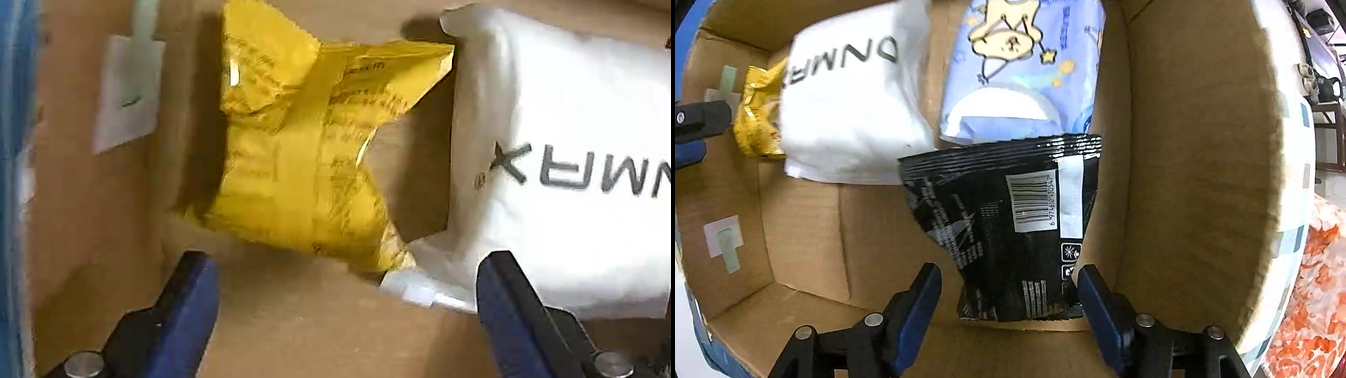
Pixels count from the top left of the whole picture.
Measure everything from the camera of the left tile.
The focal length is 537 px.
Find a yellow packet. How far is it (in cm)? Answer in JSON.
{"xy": [307, 138], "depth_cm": 14.9}
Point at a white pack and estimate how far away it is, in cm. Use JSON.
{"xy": [580, 155], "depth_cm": 15.3}
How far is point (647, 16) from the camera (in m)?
0.19
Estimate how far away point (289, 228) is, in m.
0.15
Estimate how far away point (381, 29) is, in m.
0.17
